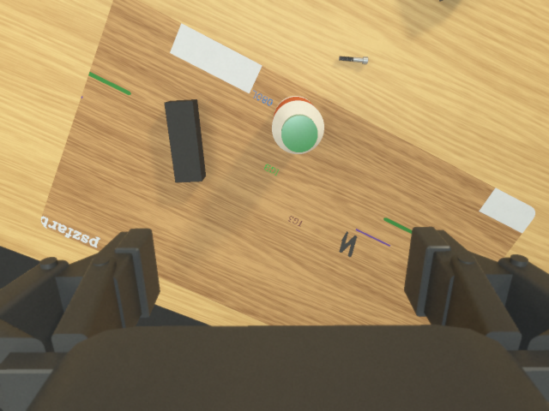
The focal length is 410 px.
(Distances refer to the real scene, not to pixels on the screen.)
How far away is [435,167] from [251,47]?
0.787 ft

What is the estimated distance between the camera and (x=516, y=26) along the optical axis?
0.408m

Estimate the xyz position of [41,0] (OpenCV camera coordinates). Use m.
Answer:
(-0.235, -0.207, 0.409)

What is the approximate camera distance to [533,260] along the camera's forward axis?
49.1cm

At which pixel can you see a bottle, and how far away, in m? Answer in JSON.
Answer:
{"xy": [297, 125], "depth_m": 0.329}

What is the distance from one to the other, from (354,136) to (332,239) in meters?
0.124

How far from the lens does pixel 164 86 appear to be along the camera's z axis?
0.432m

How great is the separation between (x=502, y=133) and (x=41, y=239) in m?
0.548

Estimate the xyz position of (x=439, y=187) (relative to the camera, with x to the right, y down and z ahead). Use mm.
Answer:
(188, -20, 463)

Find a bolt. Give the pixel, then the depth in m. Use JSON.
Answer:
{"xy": [354, 59], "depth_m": 0.415}

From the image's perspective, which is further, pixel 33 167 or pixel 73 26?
pixel 33 167

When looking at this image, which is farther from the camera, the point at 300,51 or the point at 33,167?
the point at 33,167

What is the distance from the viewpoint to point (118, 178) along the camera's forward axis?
1.529ft

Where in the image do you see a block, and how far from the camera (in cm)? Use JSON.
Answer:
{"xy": [185, 140], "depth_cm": 42.6}

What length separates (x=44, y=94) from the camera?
1.438 ft

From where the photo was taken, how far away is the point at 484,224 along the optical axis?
476mm

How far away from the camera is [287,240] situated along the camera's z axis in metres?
0.487

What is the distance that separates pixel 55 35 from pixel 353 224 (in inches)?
15.02

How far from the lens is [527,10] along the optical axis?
1.325 ft
